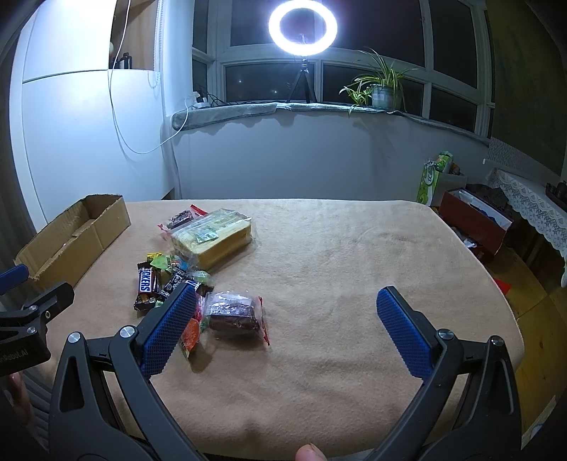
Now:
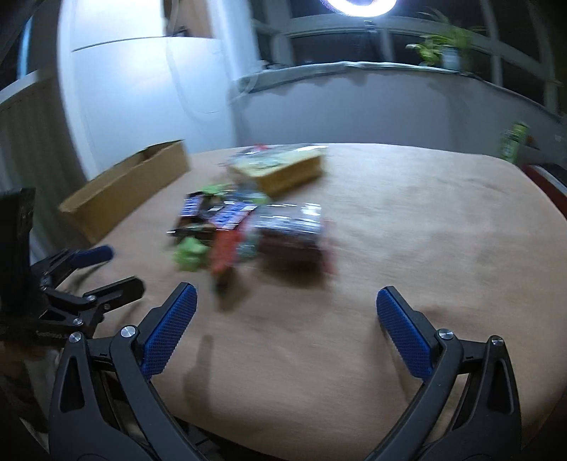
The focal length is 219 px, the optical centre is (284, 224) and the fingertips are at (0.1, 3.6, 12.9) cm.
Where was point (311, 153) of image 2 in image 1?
[241, 224]
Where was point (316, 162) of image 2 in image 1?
[246, 231]
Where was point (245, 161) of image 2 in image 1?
[184, 234]
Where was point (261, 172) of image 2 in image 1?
[199, 248]
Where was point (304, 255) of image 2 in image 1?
[243, 330]
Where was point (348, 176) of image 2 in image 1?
[273, 243]
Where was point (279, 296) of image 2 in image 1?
[231, 357]
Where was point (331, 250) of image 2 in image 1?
[263, 319]
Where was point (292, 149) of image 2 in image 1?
[224, 218]
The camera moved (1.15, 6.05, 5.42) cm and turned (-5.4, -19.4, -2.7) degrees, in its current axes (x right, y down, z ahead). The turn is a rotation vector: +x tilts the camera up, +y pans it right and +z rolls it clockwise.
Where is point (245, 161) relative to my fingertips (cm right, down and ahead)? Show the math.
In image 1: (184, 234)
Lens distortion: small
With the camera's turn undone = (184, 234) rotated by (5.4, 19.4, 2.7) degrees = (264, 211)
Parallax in y = 211 - 161 = 50 px
Pixels from centre = 211 - 224 = -13 px
Depth = (focal length * move down - pixels from centre * move ahead) / parallax = (219 * 6.05 - (-13) * 5.42) / 50 = (1324.95 - (-70.46)) / 50 = 1395.41 / 50 = 27.9 cm
Right of the camera ≈ -5.1 cm
Down from the camera ≈ -8.3 cm
From the fingertips = (right, down, depth) - fingertips = (-5.1, -8.3, 27.9) - (0.1, 3.6, 12.9) = (-5.2, -11.9, 15.0) cm
If I closed now, would that point be between the fingertips? no
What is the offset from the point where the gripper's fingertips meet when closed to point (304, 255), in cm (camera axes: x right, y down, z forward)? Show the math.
In image 1: (243, 330)
Lens distortion: too large to triangulate
Estimated depth ≈ 13.6 cm
Right of the camera = (x - centre x) * depth / focal length = (304 - 284) * 13.6 / 219 = 1.2 cm
Down from the camera = (y - centre y) * depth / focal length = (255 - 224) * 13.6 / 219 = 1.9 cm
From the fingertips = (right, down, depth) - fingertips = (1.2, 1.9, 13.6) - (0.1, 3.6, 12.9) = (1.1, -1.7, 0.7) cm
If I closed now, would that point be between the fingertips? maybe
